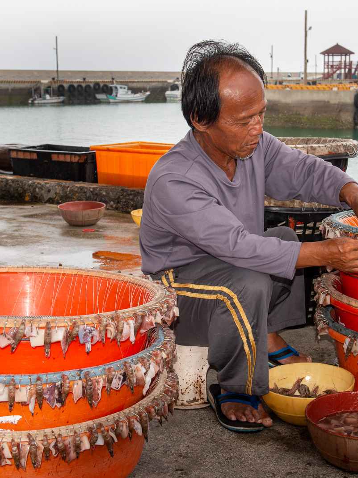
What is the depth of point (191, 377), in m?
2.277
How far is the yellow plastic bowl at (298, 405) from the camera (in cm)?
234.6
